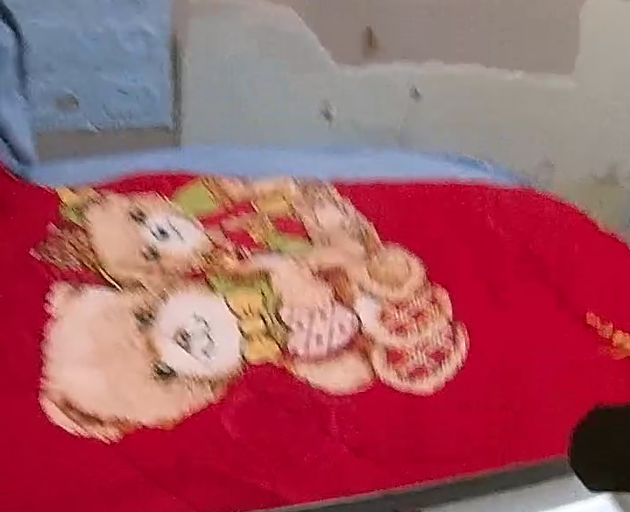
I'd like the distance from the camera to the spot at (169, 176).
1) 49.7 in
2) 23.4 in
2
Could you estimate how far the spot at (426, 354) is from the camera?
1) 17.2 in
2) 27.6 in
1
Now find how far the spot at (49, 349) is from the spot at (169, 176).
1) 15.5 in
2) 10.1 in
2
